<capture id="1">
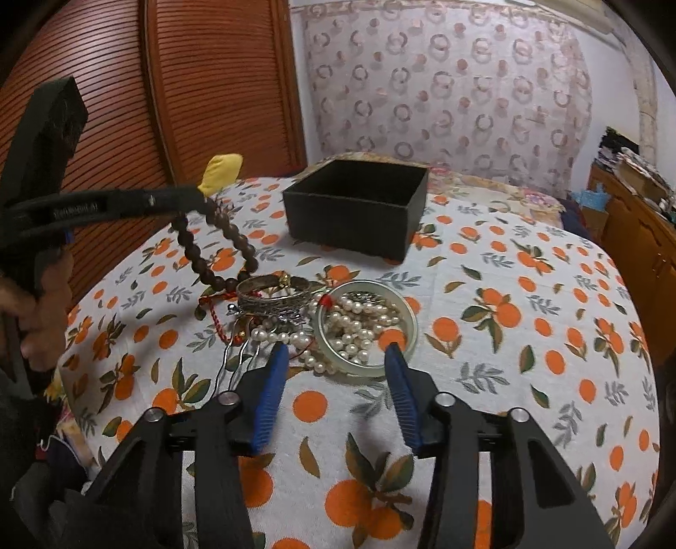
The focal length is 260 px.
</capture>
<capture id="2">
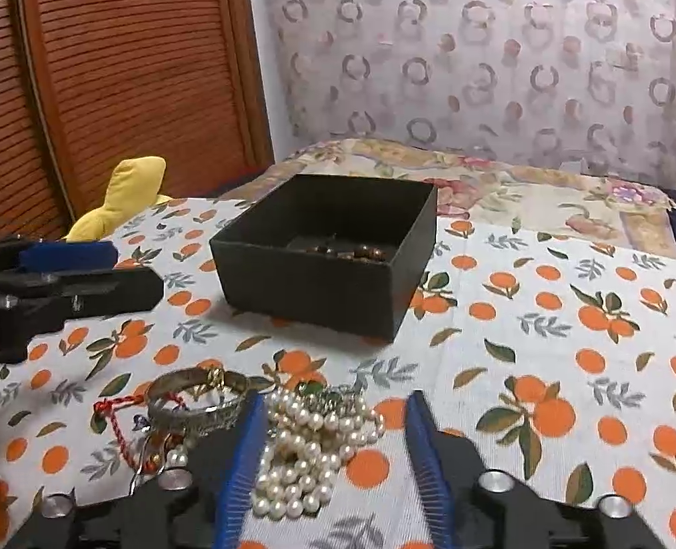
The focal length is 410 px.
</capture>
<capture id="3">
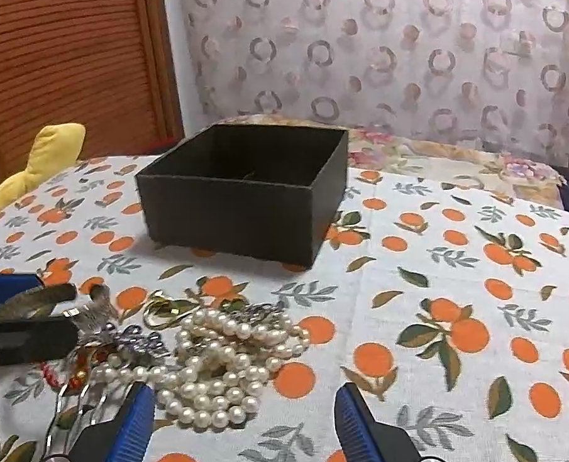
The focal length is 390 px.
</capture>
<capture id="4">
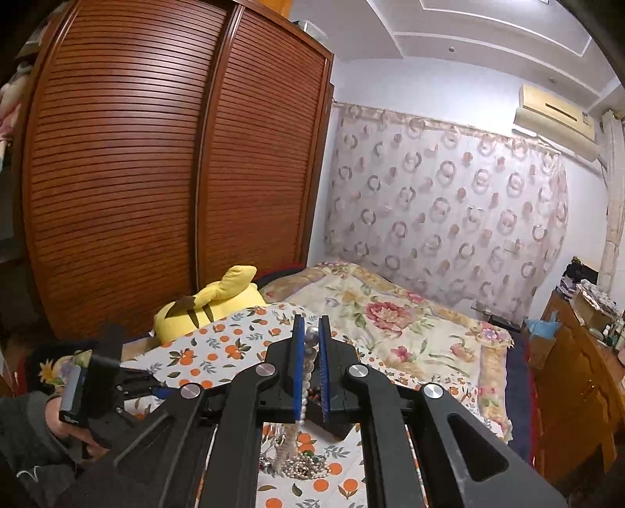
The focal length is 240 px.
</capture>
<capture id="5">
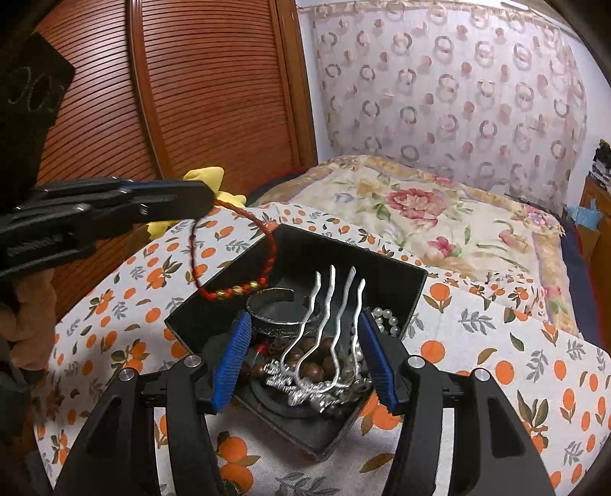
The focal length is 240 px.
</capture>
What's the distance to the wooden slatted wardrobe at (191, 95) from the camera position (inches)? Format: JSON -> {"answer_in": 24.9}
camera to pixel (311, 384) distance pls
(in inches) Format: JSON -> {"answer_in": 4.8}
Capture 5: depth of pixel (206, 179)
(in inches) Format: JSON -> {"answer_in": 20.4}
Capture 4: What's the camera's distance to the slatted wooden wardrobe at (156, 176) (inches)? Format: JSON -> {"answer_in": 27.1}
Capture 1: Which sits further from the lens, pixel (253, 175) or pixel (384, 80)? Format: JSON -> {"answer": "pixel (384, 80)"}
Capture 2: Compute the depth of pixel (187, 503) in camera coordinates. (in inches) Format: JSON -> {"answer_in": 2.7}
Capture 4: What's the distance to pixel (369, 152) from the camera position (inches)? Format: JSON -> {"answer_in": 80.2}
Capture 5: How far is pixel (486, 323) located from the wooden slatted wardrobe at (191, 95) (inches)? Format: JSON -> {"answer_in": 38.7}
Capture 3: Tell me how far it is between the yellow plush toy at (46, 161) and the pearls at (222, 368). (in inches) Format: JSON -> {"answer_in": 23.4}
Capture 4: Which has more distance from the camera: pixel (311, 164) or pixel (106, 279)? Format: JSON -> {"answer": "pixel (311, 164)"}
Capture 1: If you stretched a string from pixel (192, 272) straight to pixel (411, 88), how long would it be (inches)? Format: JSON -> {"answer_in": 81.1}
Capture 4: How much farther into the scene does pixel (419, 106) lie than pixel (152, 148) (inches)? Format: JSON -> {"answer_in": 40.8}
